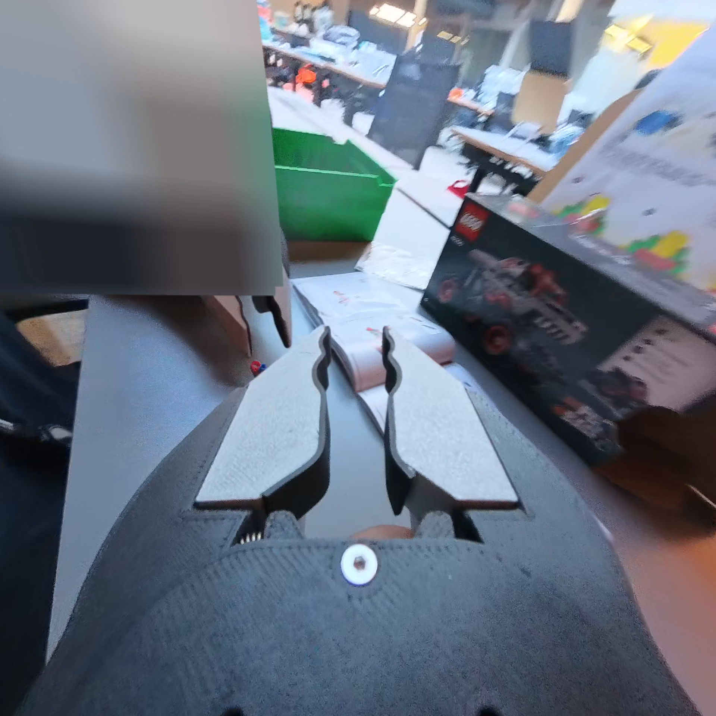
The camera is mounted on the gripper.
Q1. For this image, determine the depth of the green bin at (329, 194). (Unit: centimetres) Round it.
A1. 42

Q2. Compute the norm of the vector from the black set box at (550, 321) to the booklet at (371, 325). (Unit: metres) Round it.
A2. 0.17

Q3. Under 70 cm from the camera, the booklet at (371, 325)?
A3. yes

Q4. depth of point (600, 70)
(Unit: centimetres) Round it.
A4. 450

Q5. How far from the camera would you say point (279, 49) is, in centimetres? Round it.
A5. 390

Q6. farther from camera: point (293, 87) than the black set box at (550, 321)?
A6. yes

